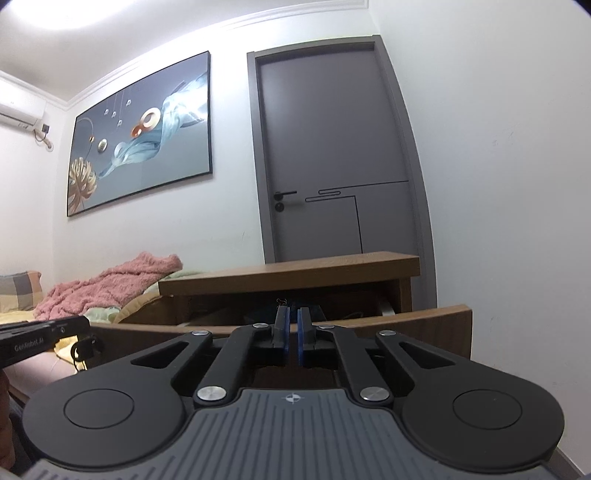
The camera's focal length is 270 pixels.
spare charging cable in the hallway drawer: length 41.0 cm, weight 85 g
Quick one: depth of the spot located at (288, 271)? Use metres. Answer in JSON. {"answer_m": 0.369}
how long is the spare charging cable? 41.0 cm
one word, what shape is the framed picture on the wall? rectangular
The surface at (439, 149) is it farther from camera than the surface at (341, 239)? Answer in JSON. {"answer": false}
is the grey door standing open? no, it's shut
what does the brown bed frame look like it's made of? wood or wood-look board
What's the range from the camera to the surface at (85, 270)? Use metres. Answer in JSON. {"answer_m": 1.771}
